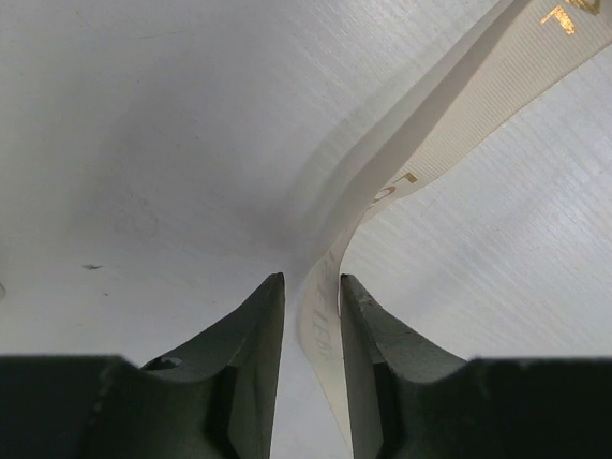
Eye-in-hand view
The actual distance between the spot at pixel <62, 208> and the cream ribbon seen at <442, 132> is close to 13cm.
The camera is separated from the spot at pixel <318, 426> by 21cm.
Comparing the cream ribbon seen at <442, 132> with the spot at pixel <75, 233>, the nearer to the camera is the cream ribbon seen at <442, 132>.
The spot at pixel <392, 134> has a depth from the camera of 14cm.
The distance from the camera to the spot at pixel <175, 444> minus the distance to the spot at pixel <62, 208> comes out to -10cm.
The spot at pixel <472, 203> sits 15cm from the camera.
